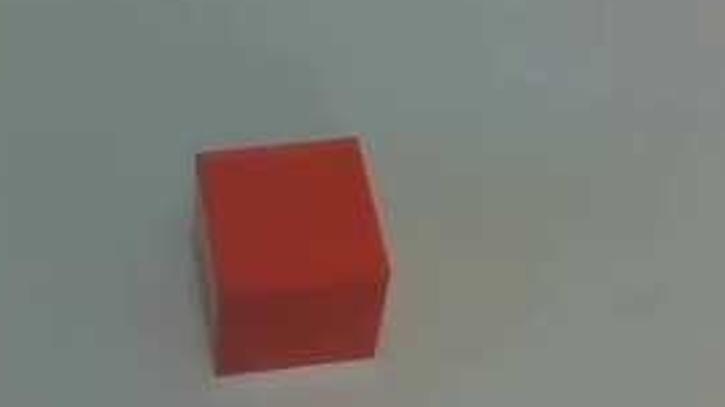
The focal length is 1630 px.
The red cube measures 40 mm across.
The z-distance from the camera to the red cube is 353 mm.
